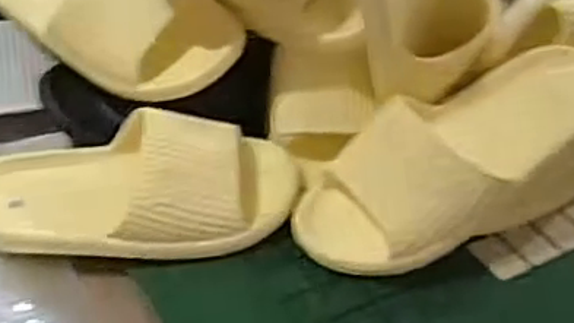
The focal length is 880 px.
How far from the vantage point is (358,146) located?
0.67 m

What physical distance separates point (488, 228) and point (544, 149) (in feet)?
0.24

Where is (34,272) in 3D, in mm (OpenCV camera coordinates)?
(-187, 83, 642)

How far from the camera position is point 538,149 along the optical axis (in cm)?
67.1

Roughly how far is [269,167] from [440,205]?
0.14 m

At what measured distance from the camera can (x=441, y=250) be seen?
0.64 metres

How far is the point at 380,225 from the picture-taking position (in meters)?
0.65

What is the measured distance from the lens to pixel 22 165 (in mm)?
687

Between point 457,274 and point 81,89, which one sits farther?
point 81,89

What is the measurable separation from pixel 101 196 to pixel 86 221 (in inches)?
0.89

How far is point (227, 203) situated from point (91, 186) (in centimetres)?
11.3

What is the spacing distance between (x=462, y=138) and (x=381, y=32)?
0.11 meters

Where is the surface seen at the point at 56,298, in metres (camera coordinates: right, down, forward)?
(-0.166, 0.099, 0.625)

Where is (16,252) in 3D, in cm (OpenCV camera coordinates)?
(-20.4, 6.9, 65.3)

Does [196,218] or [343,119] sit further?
[343,119]

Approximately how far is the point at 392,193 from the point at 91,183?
232mm

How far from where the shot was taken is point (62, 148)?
70.1 centimetres

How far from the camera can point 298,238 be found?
67.1cm

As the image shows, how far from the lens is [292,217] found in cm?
68.1

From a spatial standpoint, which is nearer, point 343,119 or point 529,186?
point 529,186

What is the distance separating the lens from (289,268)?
677 mm
